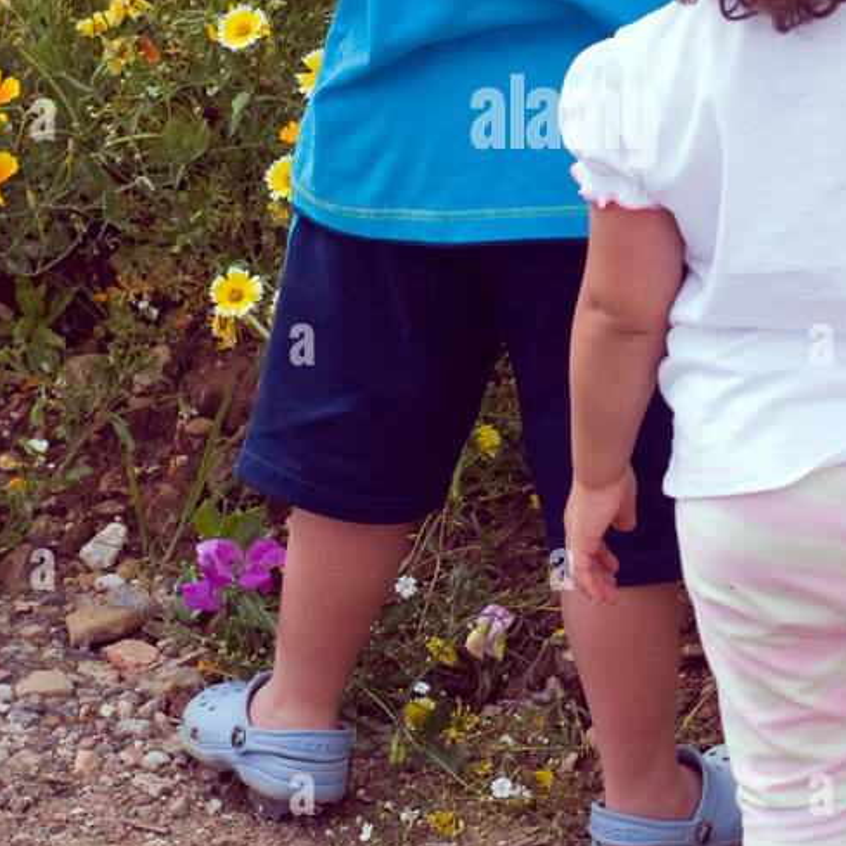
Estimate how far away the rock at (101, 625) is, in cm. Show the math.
Edge pixels: (65, 626), (146, 620)
Physical size ≈ 9.4 cm
Size in pixels = √((146 - 65)² + (626 - 620)²) = 81 px
Focal length ≈ 2560 px
Depth = focal length · physical size / size in pixels = 2560 · 9.4 / 81 = 297.1 cm
